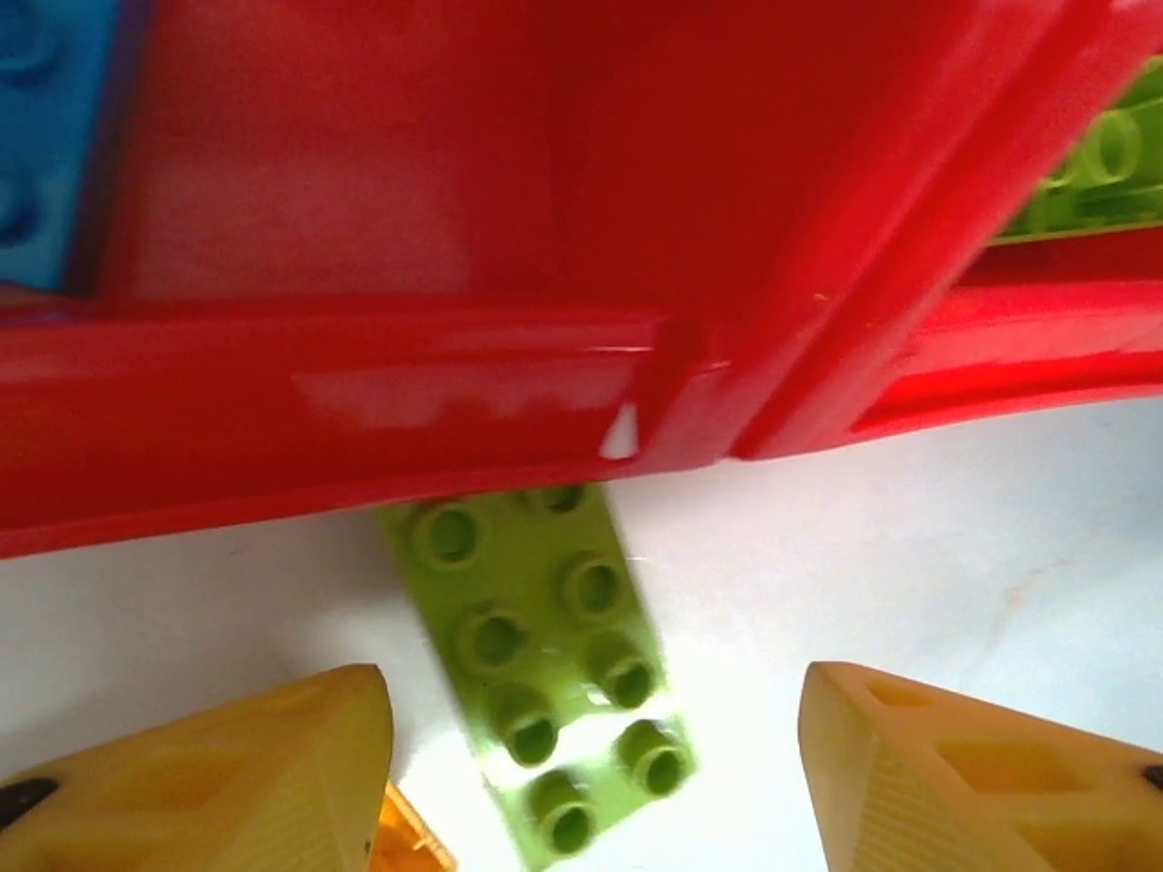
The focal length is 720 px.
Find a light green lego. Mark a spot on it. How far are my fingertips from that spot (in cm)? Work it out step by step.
Where the fingertips would meet: pixel (594, 701), depth ~ 9.4 cm
Light green lego: pixel (518, 580), depth ~ 10.0 cm
Forward = object depth - fingertip depth = 10.0 - 9.4 = 0.6 cm
Right of the fingertips ~ -1.0 cm
Down from the fingertips ~ -1.4 cm
Straight-line distance = sqrt(forward**2 + right**2 + down**2) = sqrt(0.6**2 + (-1.0)**2 + (-1.4)**2) = 1.8 cm
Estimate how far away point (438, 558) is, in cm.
9.4
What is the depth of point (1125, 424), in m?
0.18
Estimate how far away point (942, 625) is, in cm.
16.2
